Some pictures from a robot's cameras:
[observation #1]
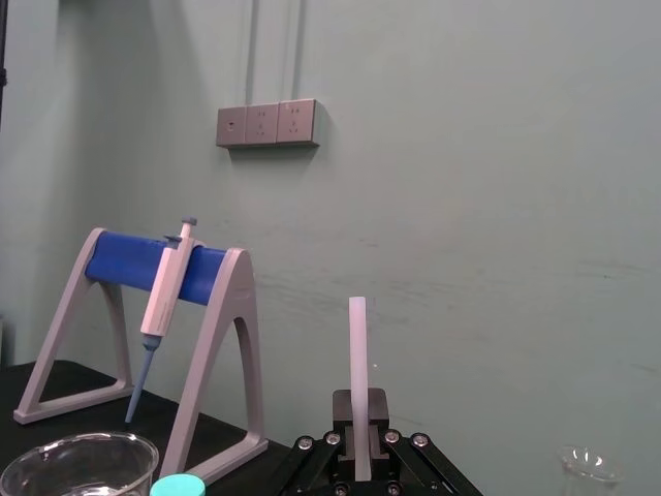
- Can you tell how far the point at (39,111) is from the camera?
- 54.5 inches
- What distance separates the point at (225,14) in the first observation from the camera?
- 38.2 inches
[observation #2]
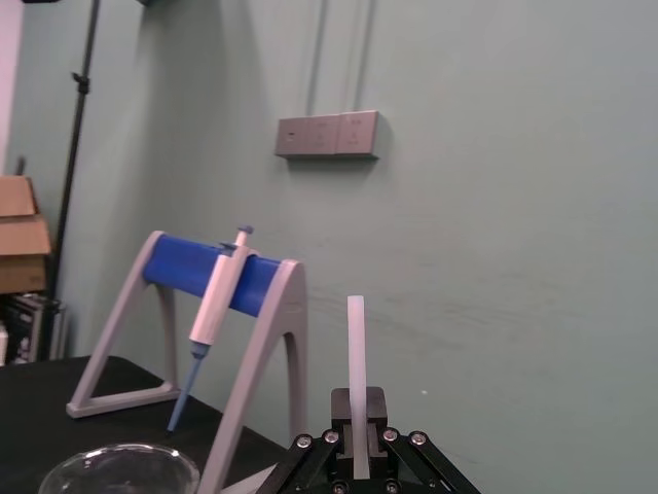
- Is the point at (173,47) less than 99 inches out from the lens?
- yes
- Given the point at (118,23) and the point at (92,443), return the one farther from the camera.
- the point at (118,23)
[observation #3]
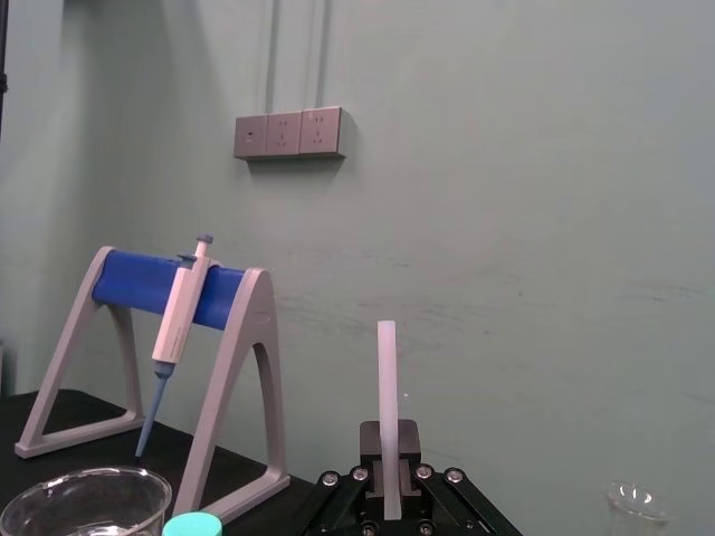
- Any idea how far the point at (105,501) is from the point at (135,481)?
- 0.9 inches
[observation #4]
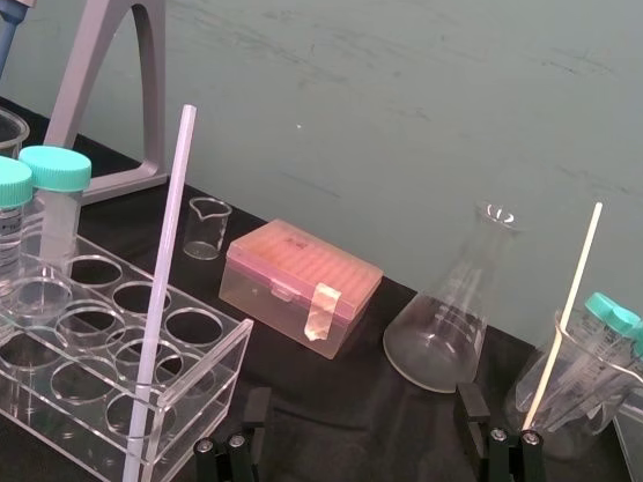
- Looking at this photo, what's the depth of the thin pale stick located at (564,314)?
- 13.8 inches
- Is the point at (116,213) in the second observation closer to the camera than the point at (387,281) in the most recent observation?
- no
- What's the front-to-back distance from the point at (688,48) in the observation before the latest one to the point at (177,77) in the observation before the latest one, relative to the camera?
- 19.3 inches
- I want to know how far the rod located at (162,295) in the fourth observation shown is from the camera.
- 8.9 inches
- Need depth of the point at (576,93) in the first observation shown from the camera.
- 24.5 inches
